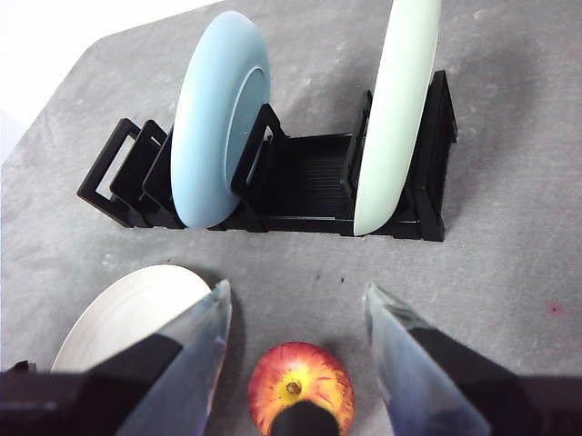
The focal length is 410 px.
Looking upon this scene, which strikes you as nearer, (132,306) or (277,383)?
(277,383)

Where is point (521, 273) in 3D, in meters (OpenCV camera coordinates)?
(0.166, 0.042, 0.306)

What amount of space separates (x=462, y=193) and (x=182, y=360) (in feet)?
1.065

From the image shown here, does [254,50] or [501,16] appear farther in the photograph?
[501,16]

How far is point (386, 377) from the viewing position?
4.29 inches

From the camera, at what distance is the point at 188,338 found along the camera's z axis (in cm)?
9.3

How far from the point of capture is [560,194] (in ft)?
1.060

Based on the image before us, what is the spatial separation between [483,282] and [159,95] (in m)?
0.593

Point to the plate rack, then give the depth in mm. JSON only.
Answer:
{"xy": [300, 173], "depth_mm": 452}

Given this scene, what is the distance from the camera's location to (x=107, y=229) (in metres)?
0.562

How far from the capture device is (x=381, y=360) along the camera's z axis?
11.2cm

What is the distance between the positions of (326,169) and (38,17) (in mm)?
810

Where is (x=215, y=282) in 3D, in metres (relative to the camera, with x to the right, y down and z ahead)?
(-0.087, 0.069, 0.431)

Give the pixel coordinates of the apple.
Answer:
(300, 395)

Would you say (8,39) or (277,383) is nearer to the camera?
(277,383)

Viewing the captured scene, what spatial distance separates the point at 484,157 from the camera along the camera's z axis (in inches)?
14.52

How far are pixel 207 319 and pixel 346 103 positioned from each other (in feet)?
1.394

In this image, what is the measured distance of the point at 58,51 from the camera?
921mm

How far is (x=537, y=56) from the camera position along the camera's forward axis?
400mm
